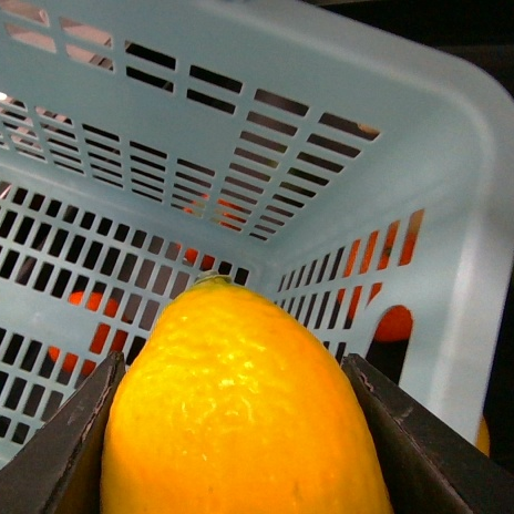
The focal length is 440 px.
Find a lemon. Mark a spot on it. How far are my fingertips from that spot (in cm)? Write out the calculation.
Where the fingertips would meet: at (230, 370), depth: about 10.0 cm
Lemon: at (240, 433), depth: about 6.6 cm
Forward = object depth - fingertip depth = 6.6 - 10.0 = -3.4 cm
Right of the fingertips: about -0.1 cm
Down from the fingertips: about 0.2 cm
Total distance = sqrt(forward^2 + right^2 + down^2) = sqrt((-3.4)^2 + (-0.1)^2 + 0.2^2) = 3.4 cm
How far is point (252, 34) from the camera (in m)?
0.163
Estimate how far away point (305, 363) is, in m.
0.076
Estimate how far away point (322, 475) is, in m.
0.064
